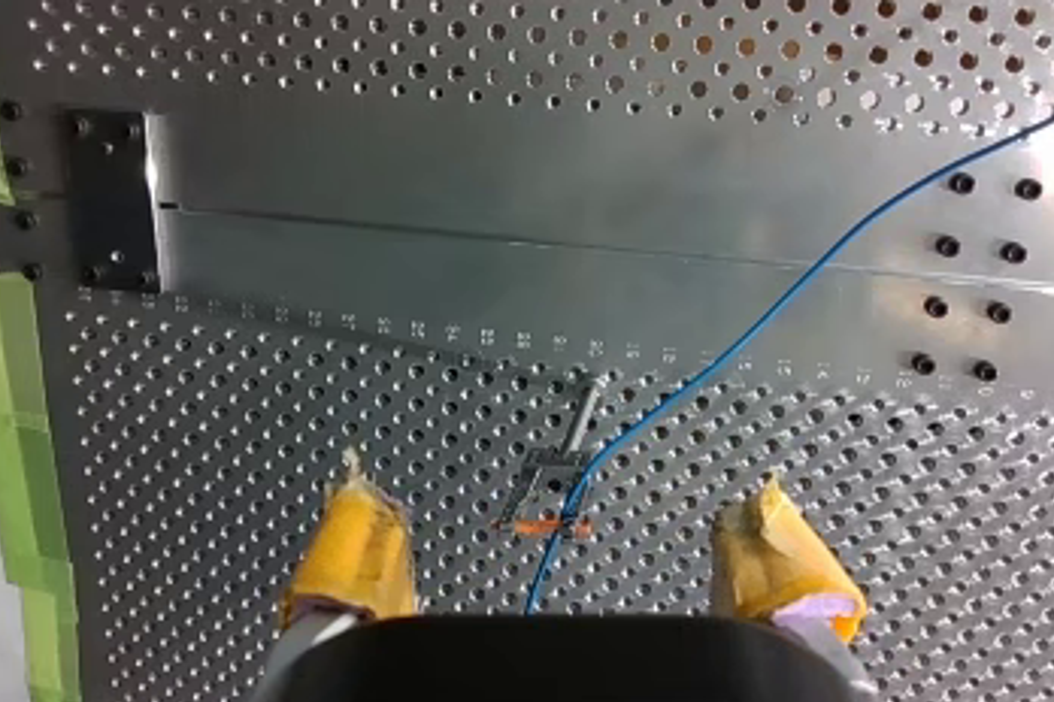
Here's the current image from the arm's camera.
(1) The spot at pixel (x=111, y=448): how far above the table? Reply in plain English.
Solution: It's 0 centimetres up.
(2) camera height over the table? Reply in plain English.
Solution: It's 47 centimetres up.
